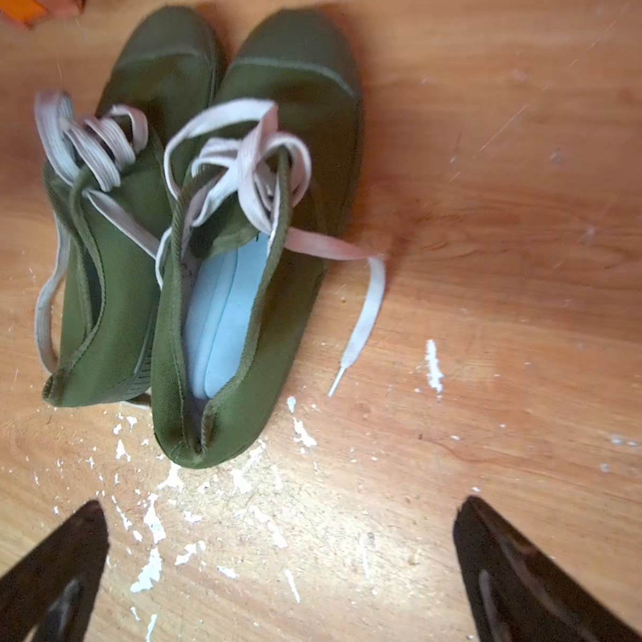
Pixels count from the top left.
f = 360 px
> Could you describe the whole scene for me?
A pair of green canvas shoes with pale laces sits side by side on a wood-patterned surface. The surface is scuffed and dotted with white marks, especially near the heels. Two dark gripper fingers reach in from the bottom corners, and a bit of something orange shows at the top left.
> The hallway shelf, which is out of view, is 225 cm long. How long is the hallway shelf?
225 cm
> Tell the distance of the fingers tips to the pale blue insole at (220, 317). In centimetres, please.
About 12.6 cm
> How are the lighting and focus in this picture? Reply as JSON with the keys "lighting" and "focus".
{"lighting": "bright, with a pale glare on the lower part of the wooden surface", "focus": "slightly soft"}
